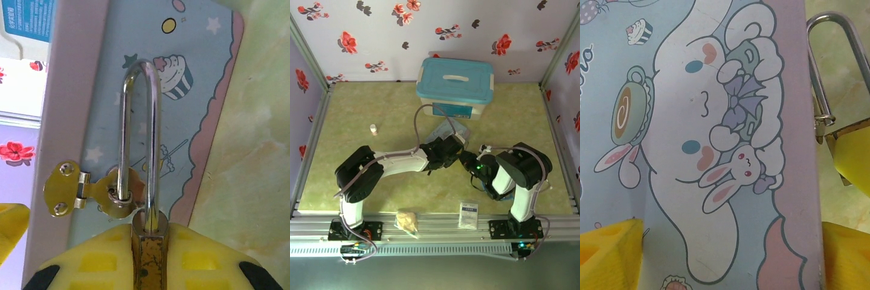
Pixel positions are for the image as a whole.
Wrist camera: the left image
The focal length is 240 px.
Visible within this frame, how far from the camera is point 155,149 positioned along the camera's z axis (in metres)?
0.087

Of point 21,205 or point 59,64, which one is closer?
point 59,64

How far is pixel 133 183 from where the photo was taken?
0.342 ft

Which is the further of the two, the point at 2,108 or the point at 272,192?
the point at 2,108

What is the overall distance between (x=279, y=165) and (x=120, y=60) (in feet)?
0.231

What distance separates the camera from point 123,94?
0.313 ft

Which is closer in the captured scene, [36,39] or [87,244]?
[87,244]

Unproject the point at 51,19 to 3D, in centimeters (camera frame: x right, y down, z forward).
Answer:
(-9.2, -12.4, 23.1)

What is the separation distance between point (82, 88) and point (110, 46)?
0.020 m

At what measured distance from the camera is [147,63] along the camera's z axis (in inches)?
3.37

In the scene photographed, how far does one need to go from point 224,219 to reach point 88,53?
8.7cm

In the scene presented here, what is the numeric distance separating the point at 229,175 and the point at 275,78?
0.042 metres

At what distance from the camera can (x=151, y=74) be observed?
3.34 inches

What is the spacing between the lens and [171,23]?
0.317ft

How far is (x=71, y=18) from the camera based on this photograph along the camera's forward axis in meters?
0.085

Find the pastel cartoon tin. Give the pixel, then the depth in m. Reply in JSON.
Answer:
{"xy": [191, 90], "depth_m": 0.105}

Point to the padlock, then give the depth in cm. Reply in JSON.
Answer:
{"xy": [151, 250], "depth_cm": 7.8}

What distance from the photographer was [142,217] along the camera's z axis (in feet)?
0.284

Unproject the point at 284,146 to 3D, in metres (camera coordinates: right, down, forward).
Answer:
(0.047, 0.000, 0.078)

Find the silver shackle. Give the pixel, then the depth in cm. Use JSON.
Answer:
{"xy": [153, 134], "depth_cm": 8.6}
